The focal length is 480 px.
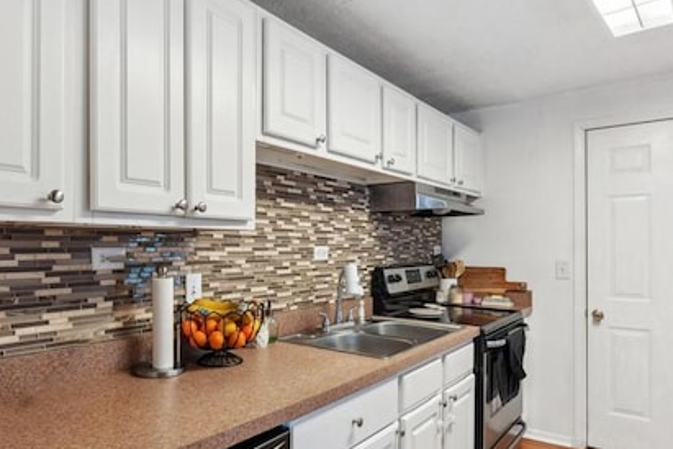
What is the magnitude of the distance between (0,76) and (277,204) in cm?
127

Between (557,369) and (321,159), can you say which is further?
(557,369)

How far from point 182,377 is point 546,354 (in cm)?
265

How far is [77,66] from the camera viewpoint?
1124 mm

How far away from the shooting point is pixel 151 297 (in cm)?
158

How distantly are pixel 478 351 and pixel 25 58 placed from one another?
215cm

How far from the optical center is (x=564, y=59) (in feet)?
8.77

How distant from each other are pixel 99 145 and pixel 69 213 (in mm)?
179

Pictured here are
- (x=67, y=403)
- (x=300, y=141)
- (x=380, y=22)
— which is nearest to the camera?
(x=67, y=403)

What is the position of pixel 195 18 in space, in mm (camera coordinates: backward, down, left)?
(-1395, -588, 408)

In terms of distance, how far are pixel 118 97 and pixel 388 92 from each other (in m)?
1.44

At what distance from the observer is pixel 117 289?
4.87ft

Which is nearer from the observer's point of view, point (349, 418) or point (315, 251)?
point (349, 418)

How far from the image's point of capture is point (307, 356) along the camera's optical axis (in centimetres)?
170

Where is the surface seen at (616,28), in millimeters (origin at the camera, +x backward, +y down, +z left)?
(-2341, -898, -1288)

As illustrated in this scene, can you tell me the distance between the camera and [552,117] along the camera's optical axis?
3.30m

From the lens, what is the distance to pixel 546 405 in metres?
3.21

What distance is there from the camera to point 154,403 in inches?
45.3

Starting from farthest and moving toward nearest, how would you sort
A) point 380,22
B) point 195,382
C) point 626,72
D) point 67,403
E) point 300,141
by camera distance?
point 626,72 → point 380,22 → point 300,141 → point 195,382 → point 67,403

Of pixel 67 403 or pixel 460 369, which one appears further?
pixel 460 369

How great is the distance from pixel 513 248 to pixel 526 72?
3.85ft

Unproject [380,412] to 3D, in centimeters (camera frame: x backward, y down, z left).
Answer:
(-159, 63, -15)

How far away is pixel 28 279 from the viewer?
49.9 inches
